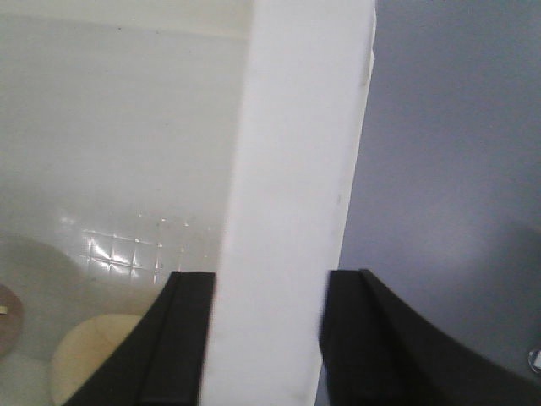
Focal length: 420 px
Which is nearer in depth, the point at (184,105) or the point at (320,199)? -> the point at (320,199)
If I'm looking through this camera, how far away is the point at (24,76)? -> 12.8 in
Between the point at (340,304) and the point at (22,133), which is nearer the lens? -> the point at (340,304)
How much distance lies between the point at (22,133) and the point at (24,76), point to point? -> 1.7 in
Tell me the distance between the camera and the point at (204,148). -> 12.5 in
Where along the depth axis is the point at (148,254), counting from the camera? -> 12.5 in
